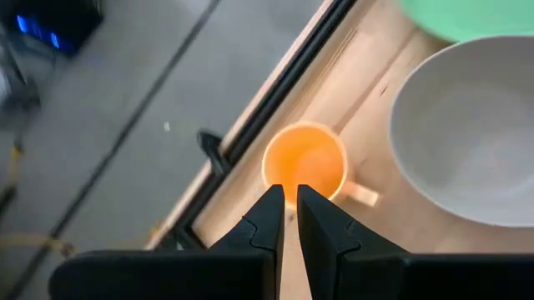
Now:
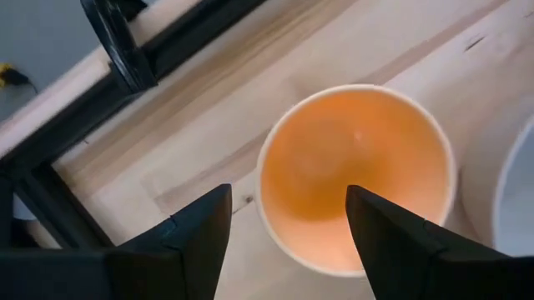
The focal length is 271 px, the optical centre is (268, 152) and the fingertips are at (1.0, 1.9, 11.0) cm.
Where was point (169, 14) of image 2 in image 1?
[231, 137]
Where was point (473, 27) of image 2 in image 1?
[382, 80]
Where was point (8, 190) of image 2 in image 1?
[174, 240]
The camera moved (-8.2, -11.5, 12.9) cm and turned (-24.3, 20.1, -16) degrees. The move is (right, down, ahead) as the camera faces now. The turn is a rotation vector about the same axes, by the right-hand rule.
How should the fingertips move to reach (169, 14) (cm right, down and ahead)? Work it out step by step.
Same point in image 1: (231, 137)
Lens distortion: small
Without the rotation = (231, 137) rotated by (24.3, -20.1, 16) degrees = (137, -28)
Parallax in y = -28 − 14 = -42 px
Pixels from centre = -28 − 152 = -180 px
Depth = (focal length × move down − pixels from centre × move ahead) / parallax = (271 × (-11.5) − (-180) × 12.9) / (-42) = (-3116.5 − (-2322)) / (-42) = -794.5 / (-42) = 18.9 cm
Right of the camera = (x − centre x) × depth / focal length = (169 − 268) × 18.9 / 271 = -6.9 cm
Down from the camera = (y − centre y) × depth / focal length = (14 − 152) × 18.9 / 271 = -9.6 cm
From the fingertips = (right, down, depth) − fingertips = (-6.9, -9.6, 18.9) − (1.0, 1.9, 11.0) = (-7.9, -11.5, 7.9) cm
Between the fingers? no
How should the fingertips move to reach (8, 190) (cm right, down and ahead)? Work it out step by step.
Same point in image 1: (174, 240)
Lens distortion: small
Without the rotation = (174, 240) rotated by (24.3, -20.1, 16) degrees = (43, 78)
Parallax in y = 78 − 190 = -112 px
Pixels from centre = 78 − 152 = -74 px
Depth = (focal length × move down − pixels from centre × move ahead) / parallax = (271 × (-11.5) − (-74) × 12.9) / (-112) = (-3116.5 − (-954.6)) / (-112) = -2161.9 / (-112) = 19.3 cm
Right of the camera ≈ -18.8 cm
Down from the camera ≈ 2.8 cm
From the fingertips = (right, down, depth) − fingertips = (-18.8, 2.8, 19.3) − (1.0, 1.9, 11.0) = (-19.8, 0.9, 8.3) cm
Between the fingers? no
